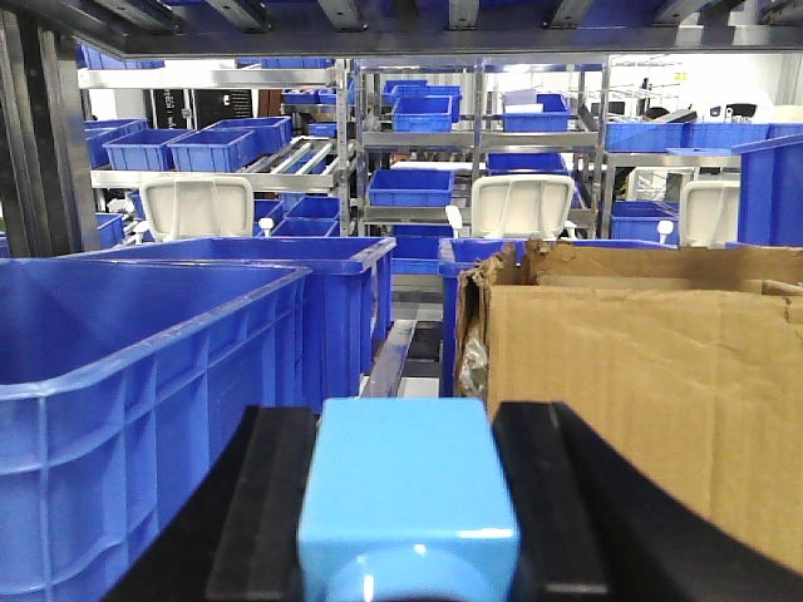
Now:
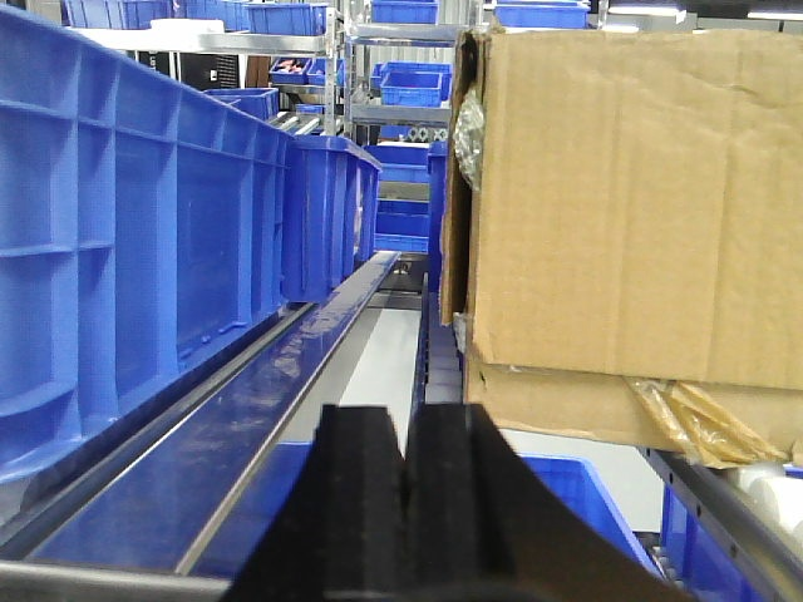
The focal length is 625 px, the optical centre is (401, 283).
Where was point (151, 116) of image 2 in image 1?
[183, 361]
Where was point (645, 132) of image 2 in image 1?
[637, 381]
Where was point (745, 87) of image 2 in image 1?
[729, 345]
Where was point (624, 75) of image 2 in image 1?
[615, 330]
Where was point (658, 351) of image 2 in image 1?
hidden
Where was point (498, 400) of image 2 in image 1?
out of view
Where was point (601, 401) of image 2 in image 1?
out of view
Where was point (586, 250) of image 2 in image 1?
hidden
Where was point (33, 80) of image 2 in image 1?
[86, 419]
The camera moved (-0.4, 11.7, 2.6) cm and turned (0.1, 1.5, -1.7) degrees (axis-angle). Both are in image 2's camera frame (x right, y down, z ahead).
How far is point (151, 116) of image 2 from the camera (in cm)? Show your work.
Same point in image 1: (183, 361)
Lens distortion: small
Corrected for the turn = (183, 361) rotated by (-0.1, -1.5, 1.7) degrees = (162, 356)
Disparity in y = 356 - 116 = 240 px
Pixels from centre = 356 - 283 = 73 px
Depth = (focal length × move down - pixels from centre × move ahead) / disparity = (625 × 11.7 - 73 × 2.6) / 240 = (7312.5 - 189.8) / 240 = 7122.7 / 240 = 29.7 cm
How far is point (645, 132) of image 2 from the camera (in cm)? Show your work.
Same point in image 1: (637, 381)
Lens distortion: small
Corrected for the turn = (637, 381) rotated by (-0.1, -1.5, 1.7) degrees = (616, 388)
Disparity in y = 388 - 132 = 256 px
Pixels from centre = 388 - 283 = 105 px
Depth = (focal length × move down - pixels from centre × move ahead) / disparity = (625 × 11.7 - 105 × 2.6) / 256 = (7312.5 - 273) / 256 = 7039.5 / 256 = 27.5 cm
